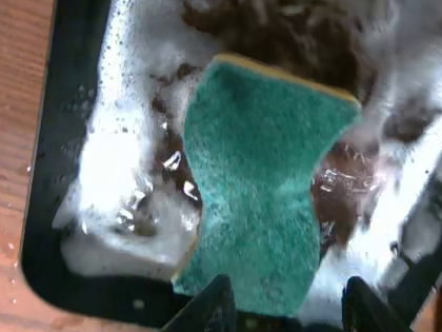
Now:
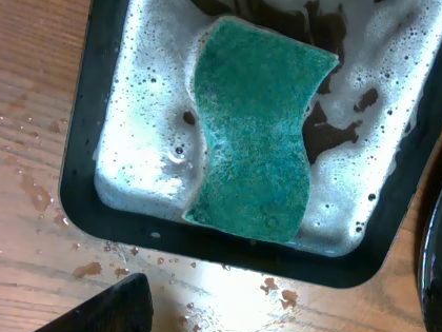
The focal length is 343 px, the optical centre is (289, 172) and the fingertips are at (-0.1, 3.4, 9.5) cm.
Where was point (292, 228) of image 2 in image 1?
[298, 297]
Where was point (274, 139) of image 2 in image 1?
[277, 201]
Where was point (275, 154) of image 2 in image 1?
[278, 217]
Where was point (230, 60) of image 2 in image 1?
[226, 112]
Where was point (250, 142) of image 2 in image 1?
[249, 207]
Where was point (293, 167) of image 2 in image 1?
[299, 228]
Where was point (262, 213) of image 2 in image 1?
[263, 284]
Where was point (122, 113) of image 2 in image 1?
[97, 156]
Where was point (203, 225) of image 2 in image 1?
[195, 294]
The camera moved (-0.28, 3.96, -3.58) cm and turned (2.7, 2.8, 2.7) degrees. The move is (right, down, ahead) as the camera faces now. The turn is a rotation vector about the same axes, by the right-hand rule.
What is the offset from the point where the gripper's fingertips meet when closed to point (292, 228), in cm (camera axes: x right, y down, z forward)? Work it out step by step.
Match in image 1: (298, 297)
Lens distortion: small
With the camera's turn undone = (298, 297) rotated by (-2.7, -2.8, -2.7) degrees = (288, 315)
Shift in y = 315 - 228 = 87 px
Pixels from centre = 315 - 172 = 143 px
Depth = (focal length * move down - pixels from centre * move ahead) / shift = (343 * 3.96 - 143 * (-3.58)) / 87 = (1358.28 - (-511.94)) / 87 = 1870.22 / 87 = 21.5 cm
Right of the camera = (x - centre x) * depth / focal length = (292 - 289) * 21.5 / 343 = 0.2 cm
Down from the camera = (y - centre y) * depth / focal length = (228 - 172) * 21.5 / 343 = 3.5 cm
Offset = (right, down, depth) - fingertips = (0.2, 3.5, 21.5) - (-0.1, 3.4, 9.5) = (0.3, 0.1, 12.0) cm
Would the fingertips close on that exact spot? no
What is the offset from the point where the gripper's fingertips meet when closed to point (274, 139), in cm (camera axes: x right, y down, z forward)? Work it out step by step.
Match in image 1: (277, 201)
Lens distortion: small
With the camera's turn undone = (277, 201) rotated by (-2.7, -2.8, -2.7) degrees = (262, 218)
Shift in y = 218 - 139 = 79 px
Pixels from centre = 218 - 172 = 46 px
Depth = (focal length * move down - pixels from centre * move ahead) / shift = (343 * 3.96 - 46 * (-3.58)) / 79 = (1358.28 - (-164.68)) / 79 = 1522.96 / 79 = 19.3 cm
Right of the camera = (x - centre x) * depth / focal length = (274 - 289) * 19.3 / 343 = -0.8 cm
Down from the camera = (y - centre y) * depth / focal length = (139 - 172) * 19.3 / 343 = -1.9 cm
Offset = (right, down, depth) - fingertips = (-0.8, -1.9, 19.3) - (-0.1, 3.4, 9.5) = (-0.7, -5.3, 9.8) cm
Would the fingertips close on that exact spot? no
